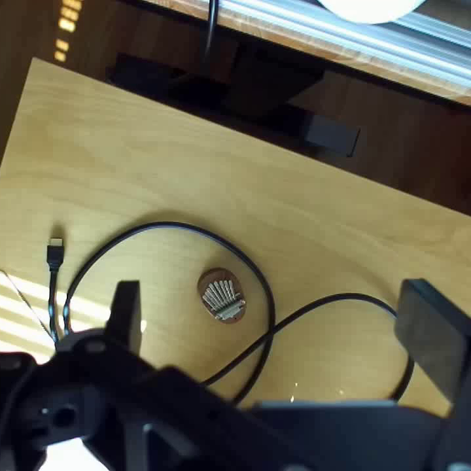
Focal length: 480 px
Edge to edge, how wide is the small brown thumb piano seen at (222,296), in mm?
50 mm

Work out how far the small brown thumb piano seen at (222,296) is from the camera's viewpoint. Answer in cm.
56.7 cm

